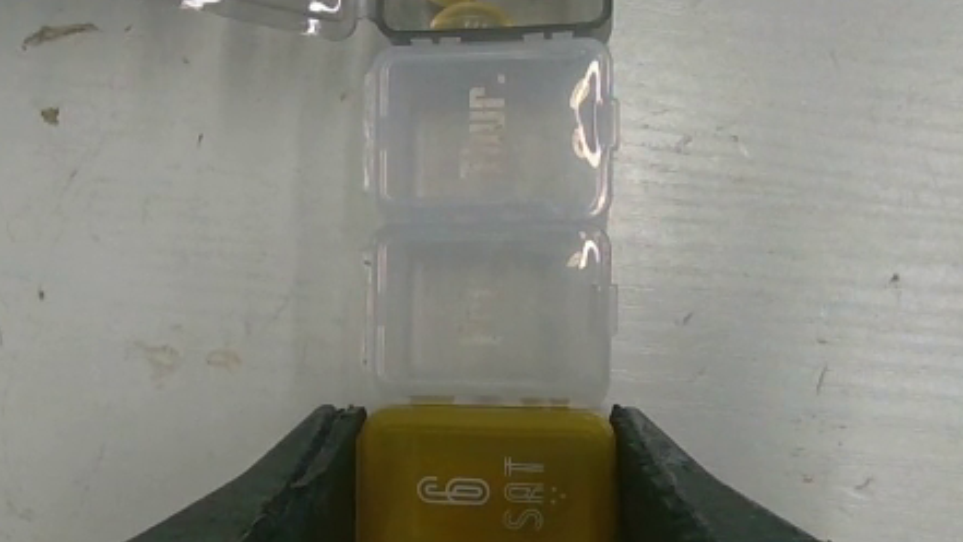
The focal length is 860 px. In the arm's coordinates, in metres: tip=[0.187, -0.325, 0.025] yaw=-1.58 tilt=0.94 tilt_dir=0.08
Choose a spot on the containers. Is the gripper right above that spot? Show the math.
Containers: at (488, 241)
Going straight down, the gripper lands at: (488, 429)
Error right in the picture ≈ 0.003 m
Error up in the picture ≈ 0.030 m
Picture right, in the arm's axes = (cos(yaw), sin(yaw)) = (cos(-1.58), sin(-1.58)) = (-0.009, -1.000)
Picture up, in the arm's axes = (-sin(yaw), cos(yaw)) = (1.000, -0.009)
Move = error right * picture right + error up * picture up = 0.003 * (-0.009, -1.000) + 0.030 * (1.000, -0.009) = (0.030, -0.003) m
Goal = tip + move = (0.187, -0.325) + (0.030, -0.003) = (0.217, -0.328) m
Distance to move = sqrt(0.030^2 + (-0.003)^2) = 0.030 m
Lined up (within 0.02 m)? 0.030 >= 0.02, so no
